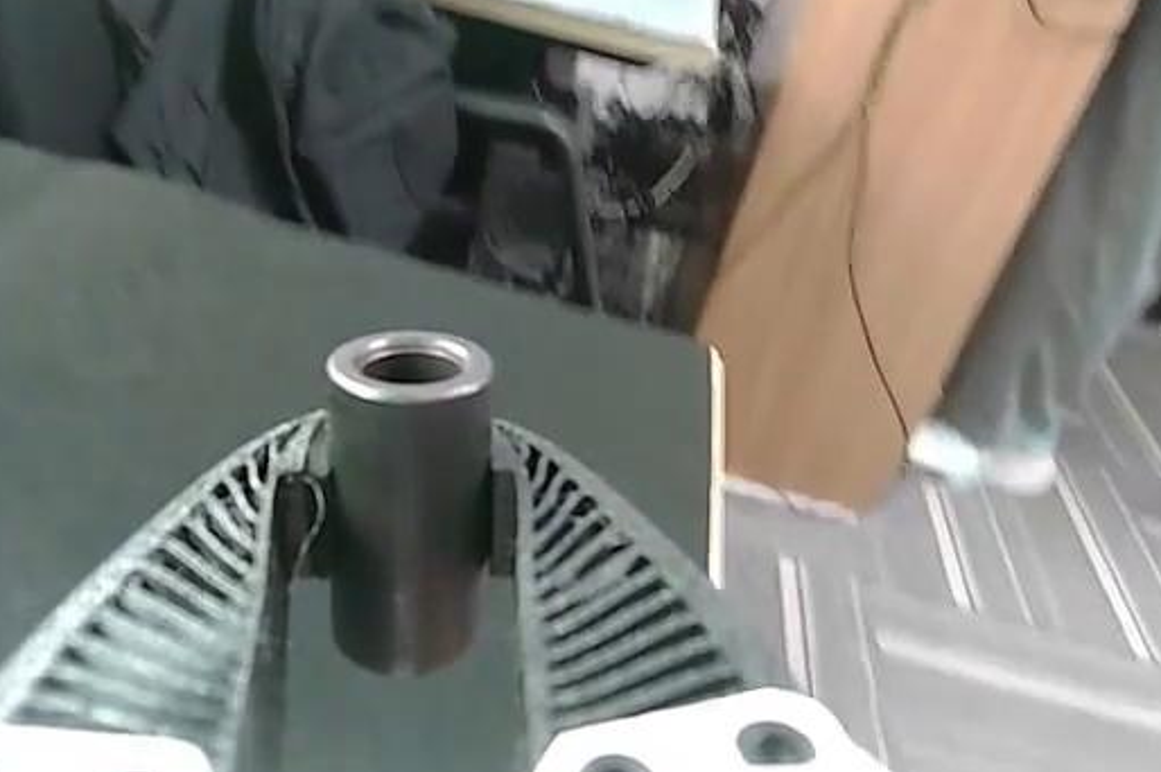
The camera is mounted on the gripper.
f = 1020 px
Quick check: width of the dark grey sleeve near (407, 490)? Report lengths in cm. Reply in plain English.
The estimated width of the dark grey sleeve near (407, 490) is 1.9 centimeters.

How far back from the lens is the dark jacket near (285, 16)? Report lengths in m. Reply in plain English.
In this image, the depth of the dark jacket near (285, 16) is roughly 0.791 meters.

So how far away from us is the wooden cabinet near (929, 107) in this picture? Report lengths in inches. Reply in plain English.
The z-distance from the camera to the wooden cabinet near (929, 107) is 41.9 inches.

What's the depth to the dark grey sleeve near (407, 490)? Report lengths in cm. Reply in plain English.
From the lens, the dark grey sleeve near (407, 490) is about 11.6 centimeters away.

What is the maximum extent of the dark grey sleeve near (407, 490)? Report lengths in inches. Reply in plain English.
The overall length of the dark grey sleeve near (407, 490) works out to 1.6 inches.

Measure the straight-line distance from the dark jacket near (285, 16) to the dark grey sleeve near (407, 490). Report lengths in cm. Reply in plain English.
distance from the dark jacket near (285, 16) to the dark grey sleeve near (407, 490) is roughly 71.6 centimeters

